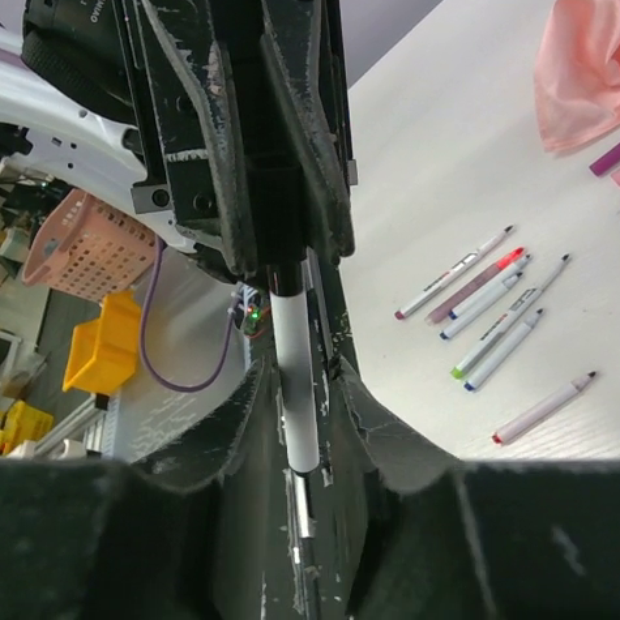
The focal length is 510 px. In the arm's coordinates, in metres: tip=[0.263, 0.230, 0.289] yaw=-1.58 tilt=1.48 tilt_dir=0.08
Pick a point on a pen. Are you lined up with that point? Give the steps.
Pen: at (552, 403)
Where the gripper would land, going straight down: (605, 503)
Gap right in the picture ≈ -0.015 m
Gap up in the picture ≈ 0.071 m
Picture right, in the arm's axes = (cos(yaw), sin(yaw)) = (cos(-1.58), sin(-1.58)) = (-0.009, -1.000)
Picture up, in the arm's axes = (-sin(yaw), cos(yaw)) = (1.000, -0.009)
Move = gap right * picture right + gap up * picture up = -0.015 * (-0.009, -1.000) + 0.071 * (1.000, -0.009) = (0.071, 0.014) m
Target = tip + move = (0.263, 0.230) + (0.071, 0.014) = (0.334, 0.244) m
Length of the move = sqrt(0.071^2 + 0.014^2) = 0.072 m
Lined up (within 0.02 m)? 0.072 >= 0.02, so no
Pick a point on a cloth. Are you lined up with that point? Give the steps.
Cloth: at (614, 48)
Where the gripper would land, going straight down: (605, 503)
Gap right in the picture ≈ 0.114 m
Gap up in the picture ≈ 0.321 m
Picture right, in the arm's axes = (cos(yaw), sin(yaw)) = (cos(-1.58), sin(-1.58)) = (-0.009, -1.000)
Picture up, in the arm's axes = (-sin(yaw), cos(yaw)) = (1.000, -0.009)
Move = gap right * picture right + gap up * picture up = 0.114 * (-0.009, -1.000) + 0.321 * (1.000, -0.009) = (0.320, -0.117) m
Target = tip + move = (0.263, 0.230) + (0.320, -0.117) = (0.583, 0.113) m
Length of the move = sqrt(0.320^2 + (-0.117)^2) = 0.341 m
Lined up (within 0.02 m)? 0.341 >= 0.02, so no
